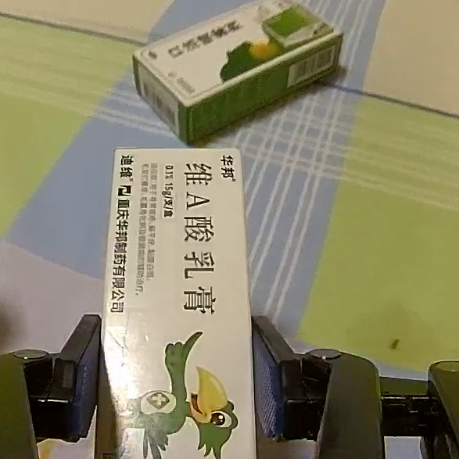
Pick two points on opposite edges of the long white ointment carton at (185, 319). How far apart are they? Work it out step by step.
Physical span ≈ 3.4 cm
Opposite edges: (102, 319), (251, 319)
Span in pixels = 251 - 102 = 149 px
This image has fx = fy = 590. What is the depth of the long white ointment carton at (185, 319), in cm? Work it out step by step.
Depth = focal length · physical span / span in pixels = 590 · 3.4 / 149 = 13.5 cm
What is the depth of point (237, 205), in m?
0.149
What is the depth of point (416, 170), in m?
0.298
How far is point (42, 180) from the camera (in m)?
0.304
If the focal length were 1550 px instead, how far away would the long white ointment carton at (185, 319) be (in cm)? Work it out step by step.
Depth = focal length · physical span / span in pixels = 1550 · 3.4 / 149 = 35.4 cm
